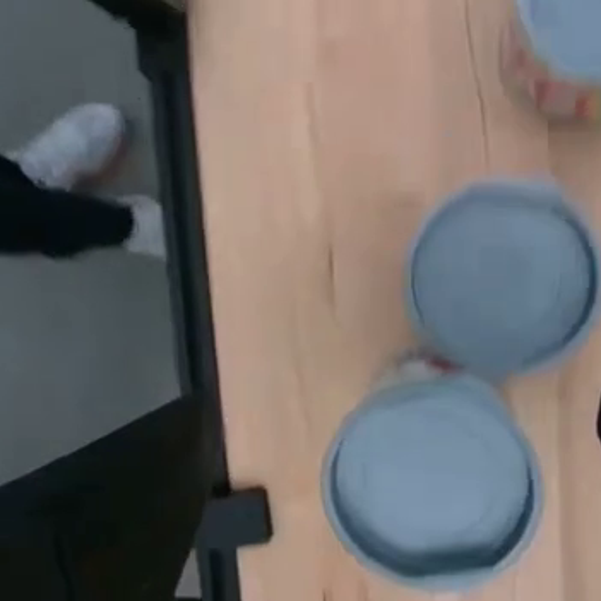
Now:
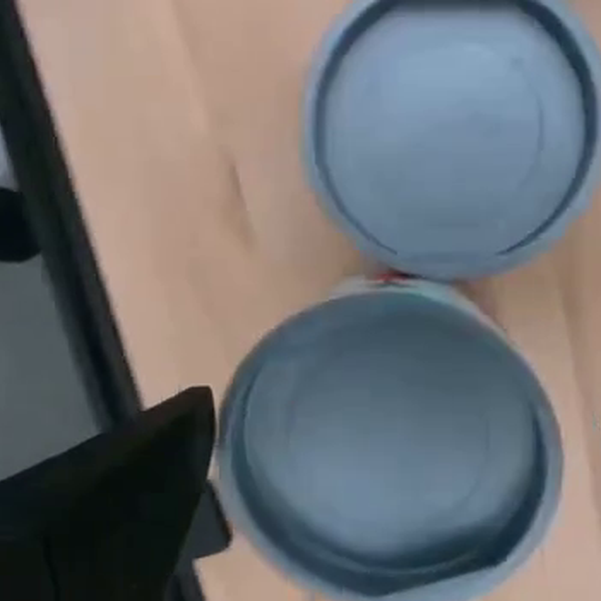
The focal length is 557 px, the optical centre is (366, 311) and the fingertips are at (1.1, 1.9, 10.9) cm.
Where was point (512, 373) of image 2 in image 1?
[518, 445]
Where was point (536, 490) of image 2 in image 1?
[522, 526]
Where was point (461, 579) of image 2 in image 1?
[470, 568]
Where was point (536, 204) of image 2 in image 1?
[551, 332]
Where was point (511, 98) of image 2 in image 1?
[541, 261]
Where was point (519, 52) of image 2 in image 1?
[550, 234]
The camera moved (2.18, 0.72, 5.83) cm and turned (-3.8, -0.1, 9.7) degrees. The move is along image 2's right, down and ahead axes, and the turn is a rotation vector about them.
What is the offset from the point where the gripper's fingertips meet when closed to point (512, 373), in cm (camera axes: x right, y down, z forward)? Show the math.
Match in image 1: (518, 445)
Lens distortion: small
Corrected for the turn = (518, 445) rotated by (3.8, 0.1, -9.7) degrees = (534, 380)
Shift in x = 534 - 512 = 22 px
Pixels from centre = 534 - 366 = 168 px
Depth = (focal length × move right - pixels from centre × move ahead) / shift = (557 × 2.18 - 168 × 5.83) / 22 = (1214.26 - 979.44) / 22 = 234.82 / 22 = 10.7 cm
Right of the camera = (x - centre x) × depth / focal length = (512 - 366) × 10.7 / 557 = 2.8 cm
Down from the camera = (y - centre y) × depth / focal length = (373 - 311) × 10.7 / 557 = 1.2 cm
From the fingertips = (right, down, depth) - fingertips = (2.8, 1.2, 10.7) - (1.1, 1.9, 10.9) = (1.7, -0.7, -0.2) cm
Between the fingers? yes
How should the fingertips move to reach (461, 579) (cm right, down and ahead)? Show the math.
Match in image 1: (470, 568)
Lens distortion: small
Corrected for the turn = (470, 568) rotated by (3.8, 0.1, -9.7) degrees = (506, 504)
Shift in y = 504 - 579 = -75 px
Pixels from centre = 504 - 311 = 193 px
Depth = (focal length × move down - pixels from centre × move ahead) / shift = (557 × 0.72 - 193 × 5.83) / (-75) = (401.04 - 1125.19) / (-75) = -724.15 / (-75) = 9.7 cm
Right of the camera = (x - centre x) × depth / focal length = (461 - 366) × 9.7 / 557 = 1.7 cm
Down from the camera = (y - centre y) × depth / focal length = (579 - 311) × 9.7 / 557 = 4.7 cm
From the fingertips = (right, down, depth) - fingertips = (1.7, 4.7, 9.7) - (1.1, 1.9, 10.9) = (0.6, 2.8, -1.2) cm
Between the fingers? no
